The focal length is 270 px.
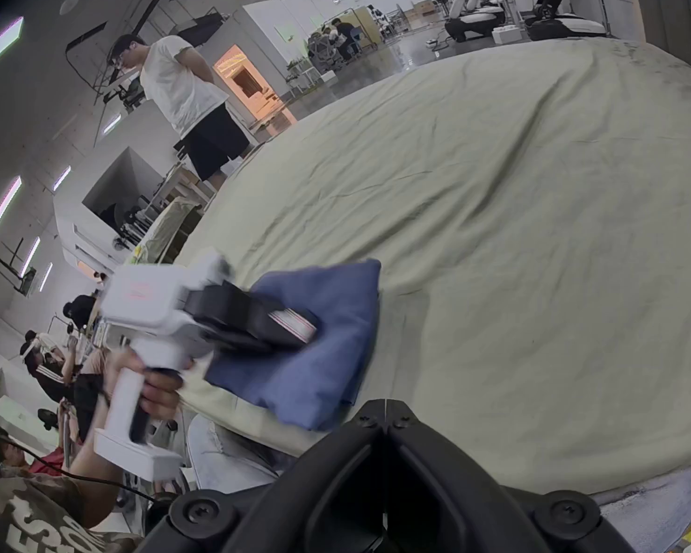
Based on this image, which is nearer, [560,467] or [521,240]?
[560,467]

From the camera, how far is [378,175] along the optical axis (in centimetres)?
41.8

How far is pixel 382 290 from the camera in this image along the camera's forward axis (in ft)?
0.908

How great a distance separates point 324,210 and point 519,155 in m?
0.313

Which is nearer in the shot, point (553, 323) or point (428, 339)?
point (553, 323)

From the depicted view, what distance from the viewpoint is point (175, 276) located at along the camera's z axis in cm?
23.6

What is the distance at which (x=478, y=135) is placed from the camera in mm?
344

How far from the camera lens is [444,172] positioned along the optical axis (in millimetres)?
333

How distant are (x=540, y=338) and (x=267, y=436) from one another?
29.0 centimetres

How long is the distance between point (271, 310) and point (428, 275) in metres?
0.155

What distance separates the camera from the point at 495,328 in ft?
0.620

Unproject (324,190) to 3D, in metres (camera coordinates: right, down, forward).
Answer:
(-0.042, -0.161, 0.490)

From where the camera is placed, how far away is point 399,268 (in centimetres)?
28.0

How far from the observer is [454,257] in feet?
0.816

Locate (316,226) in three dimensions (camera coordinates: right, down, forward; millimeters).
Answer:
(-47, -80, 427)

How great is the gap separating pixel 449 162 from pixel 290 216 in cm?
30.5

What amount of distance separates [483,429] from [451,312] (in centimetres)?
10.4

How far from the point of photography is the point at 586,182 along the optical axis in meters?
0.201

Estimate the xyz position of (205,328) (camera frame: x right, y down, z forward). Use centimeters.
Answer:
(-12.7, 4.4, 21.8)

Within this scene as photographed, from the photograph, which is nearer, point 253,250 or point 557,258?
point 557,258

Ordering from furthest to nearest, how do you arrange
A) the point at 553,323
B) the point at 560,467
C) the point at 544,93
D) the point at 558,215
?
1. the point at 544,93
2. the point at 558,215
3. the point at 553,323
4. the point at 560,467

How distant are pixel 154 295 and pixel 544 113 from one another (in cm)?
57.6

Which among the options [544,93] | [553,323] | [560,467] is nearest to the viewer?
[560,467]
